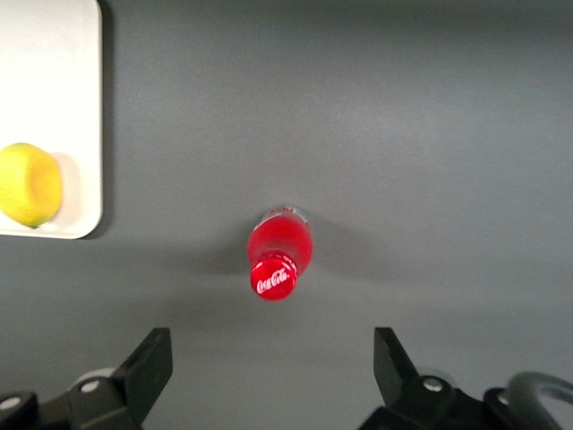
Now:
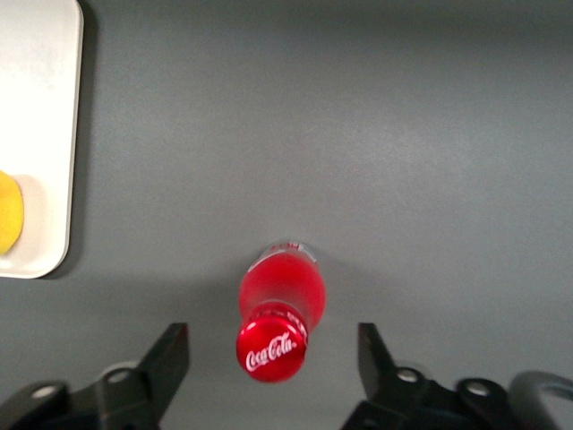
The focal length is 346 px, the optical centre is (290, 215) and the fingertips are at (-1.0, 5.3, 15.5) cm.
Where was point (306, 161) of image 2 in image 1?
[299, 138]
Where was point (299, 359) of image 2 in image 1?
[291, 286]
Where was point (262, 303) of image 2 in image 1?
[266, 250]
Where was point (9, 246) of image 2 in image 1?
[53, 213]
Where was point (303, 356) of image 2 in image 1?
[294, 284]
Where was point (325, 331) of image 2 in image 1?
[314, 277]
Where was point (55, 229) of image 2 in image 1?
[89, 198]
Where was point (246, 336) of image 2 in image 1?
[256, 271]
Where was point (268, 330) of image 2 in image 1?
[271, 266]
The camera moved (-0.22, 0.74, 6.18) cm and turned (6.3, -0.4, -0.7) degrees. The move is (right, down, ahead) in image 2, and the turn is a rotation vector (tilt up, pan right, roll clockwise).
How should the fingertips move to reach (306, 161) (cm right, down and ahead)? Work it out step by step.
Match in image 1: (299, 138)
Lens distortion: small
Corrected for the turn = (299, 138) rotated by (-6.3, 0.4, 0.7) degrees = (302, 177)
Parallax in y = 177 - 161 = 16 px
Pixels from centre = 177 - 215 = -38 px
Depth = (focal length × move down - pixels from centre × move ahead) / parallax = (346 × 0.74 - (-38) × 6.18) / 16 = (256.04 - (-234.84)) / 16 = 490.88 / 16 = 30.7 cm
Right of the camera = (x - centre x) × depth / focal length = (306 - 290) × 30.7 / 346 = 1.4 cm
Down from the camera = (y - centre y) × depth / focal length = (161 - 215) × 30.7 / 346 = -4.8 cm
Offset = (right, down, depth) - fingertips = (1.4, -4.8, 30.7) - (-1.0, 5.3, 15.5) = (2.4, -10.1, 15.2) cm
Between the fingers? no
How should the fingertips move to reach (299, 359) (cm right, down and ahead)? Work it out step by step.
Match in image 1: (291, 286)
Lens distortion: small
Corrected for the turn = (291, 286) rotated by (-6.3, 0.4, 0.7) degrees = (292, 327)
Parallax in y = 327 - 359 = -32 px
Pixels from centre = 327 - 215 = 112 px
Depth = (focal length × move down - pixels from centre × move ahead) / parallax = (346 × 0.74 - 112 × 6.18) / (-32) = (256.04 - 692.16) / (-32) = -436.12 / (-32) = 13.6 cm
Right of the camera = (x - centre x) × depth / focal length = (299 - 290) × 13.6 / 346 = 0.4 cm
Down from the camera = (y - centre y) × depth / focal length = (359 - 215) × 13.6 / 346 = 5.7 cm
Offset = (right, down, depth) - fingertips = (0.4, 5.7, 13.6) - (-1.0, 5.3, 15.5) = (1.4, 0.4, -1.9) cm
Between the fingers? yes
